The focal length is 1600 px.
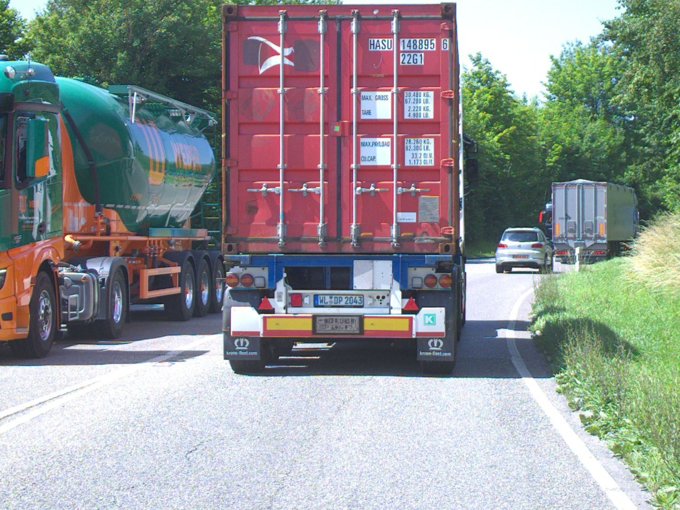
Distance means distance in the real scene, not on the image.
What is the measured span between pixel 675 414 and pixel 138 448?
3.65m

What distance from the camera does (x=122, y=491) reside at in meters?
9.34

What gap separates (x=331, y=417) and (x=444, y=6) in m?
4.91

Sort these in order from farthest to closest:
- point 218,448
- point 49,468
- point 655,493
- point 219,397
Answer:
point 219,397 → point 218,448 → point 49,468 → point 655,493

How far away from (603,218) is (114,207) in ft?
170

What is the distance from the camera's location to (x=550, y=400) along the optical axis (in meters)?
14.2

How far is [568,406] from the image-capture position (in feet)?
45.3

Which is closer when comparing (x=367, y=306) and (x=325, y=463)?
(x=325, y=463)

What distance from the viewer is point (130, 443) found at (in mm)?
11252

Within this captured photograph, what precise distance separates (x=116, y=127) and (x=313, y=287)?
801cm

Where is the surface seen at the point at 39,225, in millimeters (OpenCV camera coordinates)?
(-3516, -345, 18803)

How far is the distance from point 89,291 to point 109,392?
20.4 feet

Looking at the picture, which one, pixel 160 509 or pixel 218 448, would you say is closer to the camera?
pixel 160 509

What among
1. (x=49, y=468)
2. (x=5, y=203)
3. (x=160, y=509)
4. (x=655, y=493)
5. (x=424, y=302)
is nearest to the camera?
(x=160, y=509)

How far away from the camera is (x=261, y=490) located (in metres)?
9.23

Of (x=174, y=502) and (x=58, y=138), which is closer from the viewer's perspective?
(x=174, y=502)

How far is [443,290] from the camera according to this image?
1598cm

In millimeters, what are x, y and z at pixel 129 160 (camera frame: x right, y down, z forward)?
(-3158, -1409, 24087)

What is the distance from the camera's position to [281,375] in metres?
16.6

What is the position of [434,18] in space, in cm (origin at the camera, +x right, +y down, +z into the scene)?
(93, -232, 1584)

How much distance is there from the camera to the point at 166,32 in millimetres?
49819

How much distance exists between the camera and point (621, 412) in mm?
12054

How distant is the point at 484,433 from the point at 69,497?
383cm
